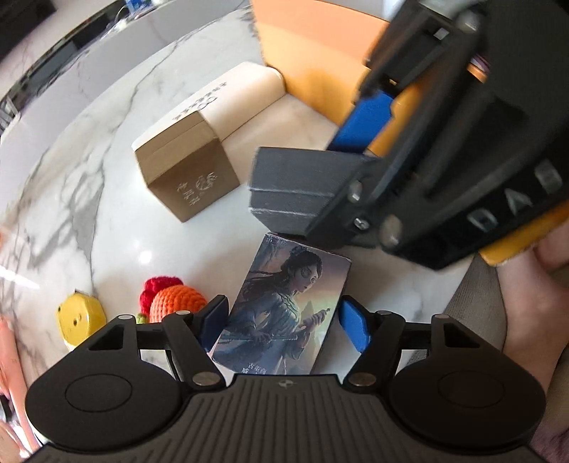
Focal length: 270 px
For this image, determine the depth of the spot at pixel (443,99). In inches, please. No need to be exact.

2

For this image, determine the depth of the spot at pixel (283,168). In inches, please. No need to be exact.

5

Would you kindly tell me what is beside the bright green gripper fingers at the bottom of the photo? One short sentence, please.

The gripper fingers at the bottom are black rather than bright green, and an item with a picture of a person is between them.

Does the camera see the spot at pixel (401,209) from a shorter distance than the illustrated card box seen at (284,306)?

Yes.

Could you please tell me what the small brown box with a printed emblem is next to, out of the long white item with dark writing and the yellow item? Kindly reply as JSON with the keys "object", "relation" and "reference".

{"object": "small brown box", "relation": "next to", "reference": "long white item with dark writing"}

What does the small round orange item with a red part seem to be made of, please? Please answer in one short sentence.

It seems to be made of crocheted or knitted yarn.

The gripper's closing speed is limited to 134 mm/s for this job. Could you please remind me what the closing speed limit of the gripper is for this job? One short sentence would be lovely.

The gripper's closing speed is limited to 134 mm/s.

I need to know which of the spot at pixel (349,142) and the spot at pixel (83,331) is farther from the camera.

spot at pixel (83,331)

